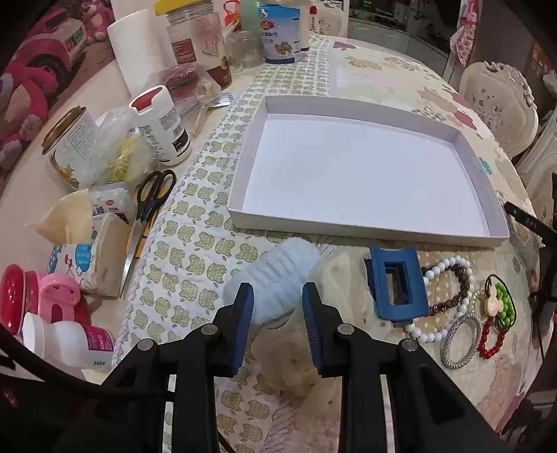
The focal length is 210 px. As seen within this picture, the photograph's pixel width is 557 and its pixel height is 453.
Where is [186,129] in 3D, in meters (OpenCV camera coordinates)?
(-0.144, -0.164, 0.283)

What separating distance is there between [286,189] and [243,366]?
17.7 cm

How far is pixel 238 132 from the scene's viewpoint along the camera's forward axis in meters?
0.277

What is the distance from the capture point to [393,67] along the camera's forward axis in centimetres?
42.5

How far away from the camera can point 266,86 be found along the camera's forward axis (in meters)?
0.352

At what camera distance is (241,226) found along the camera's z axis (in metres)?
0.201

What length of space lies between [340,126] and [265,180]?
0.146 metres

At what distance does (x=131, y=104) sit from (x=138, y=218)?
0.471 feet

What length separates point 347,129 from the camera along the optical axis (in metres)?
0.267

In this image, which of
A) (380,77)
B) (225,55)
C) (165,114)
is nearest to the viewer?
(165,114)

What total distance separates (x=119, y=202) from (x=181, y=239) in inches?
3.80

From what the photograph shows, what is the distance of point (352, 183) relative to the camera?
223 millimetres

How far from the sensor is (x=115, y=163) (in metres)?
0.206

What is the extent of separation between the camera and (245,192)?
225 mm

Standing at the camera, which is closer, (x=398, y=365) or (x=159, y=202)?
(x=398, y=365)

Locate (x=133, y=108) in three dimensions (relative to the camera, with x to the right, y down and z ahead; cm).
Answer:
(-16.6, -14.4, 17.1)

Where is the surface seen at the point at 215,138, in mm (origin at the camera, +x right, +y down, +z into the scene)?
(-89, -135, 271)

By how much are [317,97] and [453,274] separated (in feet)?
0.949

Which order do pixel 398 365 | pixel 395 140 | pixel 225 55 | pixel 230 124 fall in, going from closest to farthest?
pixel 398 365 → pixel 395 140 → pixel 230 124 → pixel 225 55

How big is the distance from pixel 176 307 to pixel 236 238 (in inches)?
3.50

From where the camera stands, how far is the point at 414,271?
14.9 centimetres

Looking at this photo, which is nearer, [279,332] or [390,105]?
[279,332]
